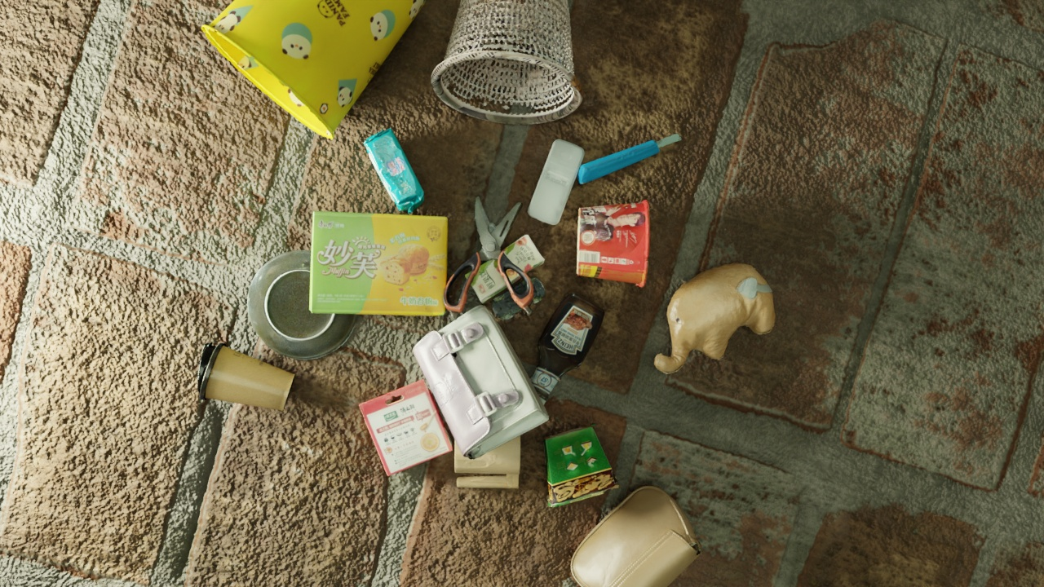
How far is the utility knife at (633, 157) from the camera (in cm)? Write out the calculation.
Opposite edges: (577, 176), (679, 135)
True size across the line of sight ~ 18.0 cm
Apparent size = sqrt((679 - 577)**2 + (176 - 135)**2) = 110 px
Focal length ~ 750 px
Depth = focal length * true size / apparent size = 750 * 18.0 / 110 = 122.7 cm
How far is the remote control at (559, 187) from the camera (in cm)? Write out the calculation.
Opposite edges: (571, 142), (541, 221)
True size across the line of sight ~ 13.9 cm
Apparent size = sqrt((571 - 541)**2 + (221 - 142)**2) = 85 px
Depth = focal length * true size / apparent size = 750 * 13.9 / 85 = 122.6 cm
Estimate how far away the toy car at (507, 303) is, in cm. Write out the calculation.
Opposite edges: (493, 312), (544, 286)
True size across the line of sight ~ 9.4 cm
Apparent size = sqrt((544 - 493)**2 + (312 - 286)**2) = 57 px
Depth = focal length * true size / apparent size = 750 * 9.4 / 57 = 123.7 cm
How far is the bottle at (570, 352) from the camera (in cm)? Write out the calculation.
Opposite edges: (590, 301), (537, 393)
True size across the line of sight ~ 17.1 cm
Apparent size = sqrt((590 - 537)**2 + (393 - 301)**2) = 106 px
Depth = focal length * true size / apparent size = 750 * 17.1 / 106 = 121.0 cm
